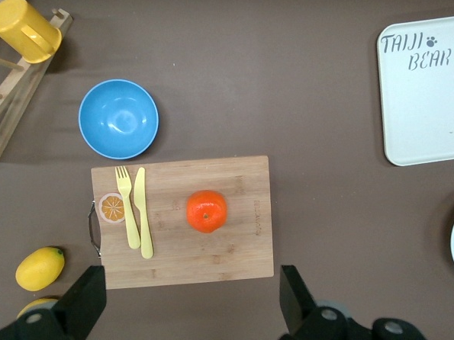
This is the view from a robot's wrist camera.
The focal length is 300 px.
Operator: What's nearer the fingertips, the blue bowl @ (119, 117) or the orange @ (205, 206)?
a: the blue bowl b: the orange
Robot: b: the orange
Operator: Where is the wooden cutting board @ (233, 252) left-right relative to the gripper fingers, and how far?
a: right: 4.9cm b: left: 4.9cm
Robot: a: right: 4.9cm
Operator: Tell me the distance between the camera and the wooden cutting board.
a: 26.0cm b: 56.6cm c: 123.0cm d: 12.0cm
Robot: b: 56.6cm
